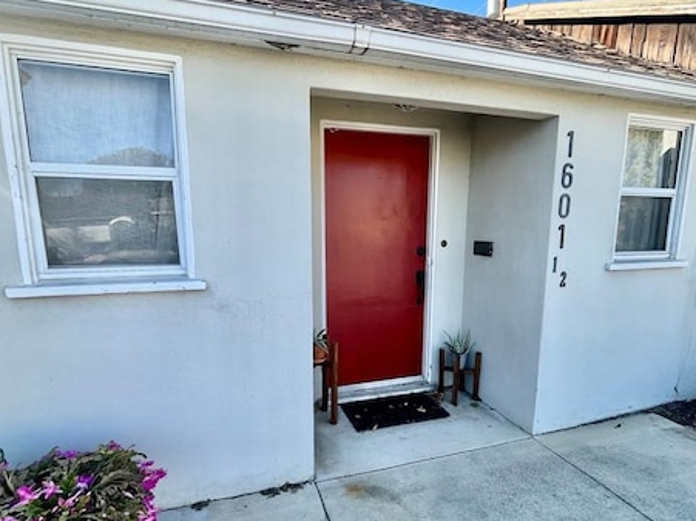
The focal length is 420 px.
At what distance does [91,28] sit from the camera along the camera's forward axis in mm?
2111

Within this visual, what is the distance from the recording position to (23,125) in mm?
2096

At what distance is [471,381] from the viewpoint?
398 centimetres

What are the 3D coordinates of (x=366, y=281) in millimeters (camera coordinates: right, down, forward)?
(171, 206, 3819)

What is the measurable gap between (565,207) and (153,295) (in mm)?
2880

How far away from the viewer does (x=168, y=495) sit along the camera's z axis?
7.91ft

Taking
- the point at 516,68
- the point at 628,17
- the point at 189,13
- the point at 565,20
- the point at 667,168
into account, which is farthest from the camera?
the point at 565,20

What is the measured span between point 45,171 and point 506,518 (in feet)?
10.2

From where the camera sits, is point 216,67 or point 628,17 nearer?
point 216,67

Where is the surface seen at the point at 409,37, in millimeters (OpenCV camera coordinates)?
(352, -1253, 2463)

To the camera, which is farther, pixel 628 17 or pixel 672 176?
pixel 628 17

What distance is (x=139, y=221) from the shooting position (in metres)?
2.35

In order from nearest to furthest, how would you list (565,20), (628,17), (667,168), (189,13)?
(189,13) → (667,168) → (628,17) → (565,20)

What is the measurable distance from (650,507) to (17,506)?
3.26 m

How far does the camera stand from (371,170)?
3.72m

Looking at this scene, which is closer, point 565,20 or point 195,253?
point 195,253

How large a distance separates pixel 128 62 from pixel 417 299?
2.88 metres

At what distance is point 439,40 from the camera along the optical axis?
2524 mm

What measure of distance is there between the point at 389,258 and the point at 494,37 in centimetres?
191

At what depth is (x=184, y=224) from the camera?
2361 millimetres

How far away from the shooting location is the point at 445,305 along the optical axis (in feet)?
13.2

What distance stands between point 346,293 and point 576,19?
4.98 m

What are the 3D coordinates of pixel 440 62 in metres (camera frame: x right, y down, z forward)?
(0.56, -1.18, 2.59)
